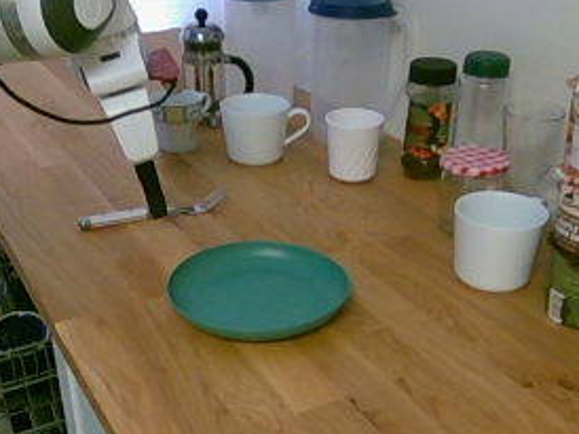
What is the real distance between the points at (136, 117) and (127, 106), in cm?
1.4
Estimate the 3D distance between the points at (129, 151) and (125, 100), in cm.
5.4
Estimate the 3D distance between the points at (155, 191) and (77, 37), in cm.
22.2
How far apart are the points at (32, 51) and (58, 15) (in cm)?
5.3
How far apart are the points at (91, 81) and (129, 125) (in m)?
0.058
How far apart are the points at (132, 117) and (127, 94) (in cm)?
2.4
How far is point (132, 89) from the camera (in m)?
0.870
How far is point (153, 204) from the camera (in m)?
0.983
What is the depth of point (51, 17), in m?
0.765
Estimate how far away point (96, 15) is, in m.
0.802
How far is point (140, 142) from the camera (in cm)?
88.5
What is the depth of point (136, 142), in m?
0.884
